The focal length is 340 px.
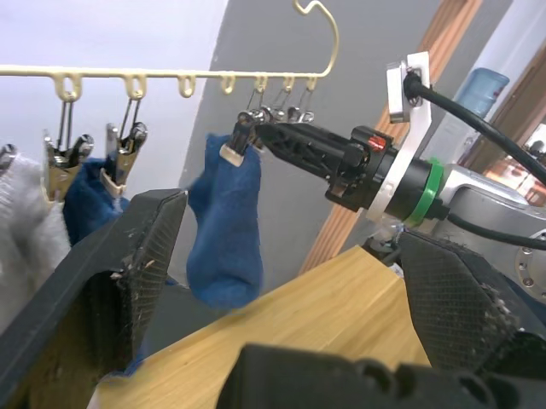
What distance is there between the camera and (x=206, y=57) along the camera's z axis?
3.268 feet

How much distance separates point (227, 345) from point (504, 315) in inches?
14.45

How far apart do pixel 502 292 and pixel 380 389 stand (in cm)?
4.0

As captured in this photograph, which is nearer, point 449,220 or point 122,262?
point 122,262

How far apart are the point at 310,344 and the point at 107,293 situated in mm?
388

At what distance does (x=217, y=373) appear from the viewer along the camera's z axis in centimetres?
35.4

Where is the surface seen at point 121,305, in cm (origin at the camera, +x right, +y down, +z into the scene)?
(-2.9, 2.0, 6.5)

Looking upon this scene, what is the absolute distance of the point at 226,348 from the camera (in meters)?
0.384

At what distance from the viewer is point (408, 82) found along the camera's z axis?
20.9 cm

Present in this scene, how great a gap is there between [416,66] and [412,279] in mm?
161

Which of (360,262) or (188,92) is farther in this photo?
(360,262)

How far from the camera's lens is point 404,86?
0.693 ft

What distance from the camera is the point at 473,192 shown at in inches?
8.49

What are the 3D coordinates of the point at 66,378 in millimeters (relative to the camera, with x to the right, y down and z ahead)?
(-39, 33, 63)

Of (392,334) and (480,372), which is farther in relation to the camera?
(392,334)

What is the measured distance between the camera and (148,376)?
0.339m

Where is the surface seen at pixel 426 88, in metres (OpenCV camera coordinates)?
(0.095, -0.071, 0.204)

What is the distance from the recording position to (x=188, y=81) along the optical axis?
0.212 meters

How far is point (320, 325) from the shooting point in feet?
1.447

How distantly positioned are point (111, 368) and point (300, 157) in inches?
7.29

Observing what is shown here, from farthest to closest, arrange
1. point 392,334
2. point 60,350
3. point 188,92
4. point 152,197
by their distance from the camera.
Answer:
point 392,334, point 188,92, point 152,197, point 60,350

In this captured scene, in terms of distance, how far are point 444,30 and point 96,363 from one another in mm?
613

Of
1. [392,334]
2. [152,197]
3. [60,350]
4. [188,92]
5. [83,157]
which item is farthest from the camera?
[392,334]
